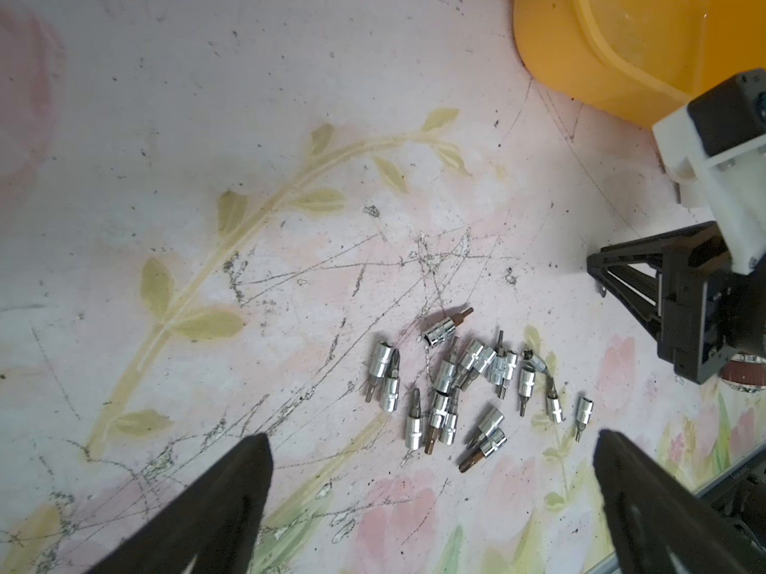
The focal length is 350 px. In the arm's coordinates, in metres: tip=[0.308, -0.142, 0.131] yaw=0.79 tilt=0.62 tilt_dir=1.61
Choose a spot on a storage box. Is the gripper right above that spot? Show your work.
Storage box: at (640, 27)
Going straight down, the gripper lands at: (344, 347)
Gap right in the picture ≈ 0.241 m
Gap up in the picture ≈ 0.224 m
Picture right, in the arm's axes = (cos(yaw), sin(yaw)) = (cos(0.79), sin(0.79)) = (0.704, 0.710)
Picture up, in the arm's axes = (-sin(yaw), cos(yaw)) = (-0.710, 0.704)
Move = gap right × picture right + gap up × picture up = 0.241 × (0.704, 0.710) + 0.224 × (-0.710, 0.704) = (0.011, 0.329) m
New position = tip + move = (0.308, -0.142) + (0.011, 0.329) = (0.319, 0.187) m
Length of the move = √(0.011² + 0.329²) = 0.329 m
Lined up (within 0.02 m)? 0.329 ≥ 0.02, so no
